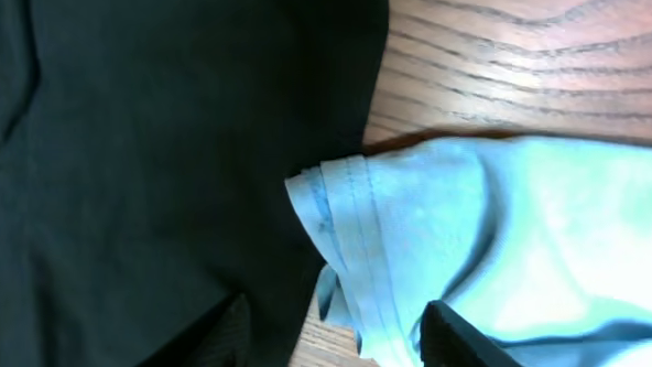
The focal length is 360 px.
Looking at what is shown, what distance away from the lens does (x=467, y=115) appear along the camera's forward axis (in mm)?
140

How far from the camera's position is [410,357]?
15.3cm

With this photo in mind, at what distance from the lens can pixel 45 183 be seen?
0.166m

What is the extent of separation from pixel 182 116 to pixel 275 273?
3.09 inches

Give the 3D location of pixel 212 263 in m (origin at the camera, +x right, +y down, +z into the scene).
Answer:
(-0.051, 0.036, 0.161)

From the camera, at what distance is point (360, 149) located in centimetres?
15.0

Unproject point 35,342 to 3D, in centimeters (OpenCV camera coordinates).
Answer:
(-15.3, 8.4, 19.1)

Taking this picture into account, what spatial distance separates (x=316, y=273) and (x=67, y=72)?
13.3 cm

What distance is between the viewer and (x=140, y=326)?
0.183 metres

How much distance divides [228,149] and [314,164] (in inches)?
1.42

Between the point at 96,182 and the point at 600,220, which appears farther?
the point at 96,182

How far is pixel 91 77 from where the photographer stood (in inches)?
5.83

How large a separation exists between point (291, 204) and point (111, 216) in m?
0.087

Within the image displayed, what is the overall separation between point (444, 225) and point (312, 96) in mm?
72

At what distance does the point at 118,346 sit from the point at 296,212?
131 mm

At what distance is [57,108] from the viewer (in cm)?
15.4

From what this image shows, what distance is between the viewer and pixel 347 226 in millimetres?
141

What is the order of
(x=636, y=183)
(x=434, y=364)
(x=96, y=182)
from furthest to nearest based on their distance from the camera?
(x=96, y=182) → (x=636, y=183) → (x=434, y=364)

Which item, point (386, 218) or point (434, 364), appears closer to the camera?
point (434, 364)

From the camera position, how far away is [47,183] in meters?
0.166

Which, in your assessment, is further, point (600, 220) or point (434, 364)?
point (600, 220)

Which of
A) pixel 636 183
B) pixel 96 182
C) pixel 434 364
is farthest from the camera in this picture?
pixel 96 182

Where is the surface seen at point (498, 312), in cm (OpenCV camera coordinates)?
(7.1, 5.3, 14.4)
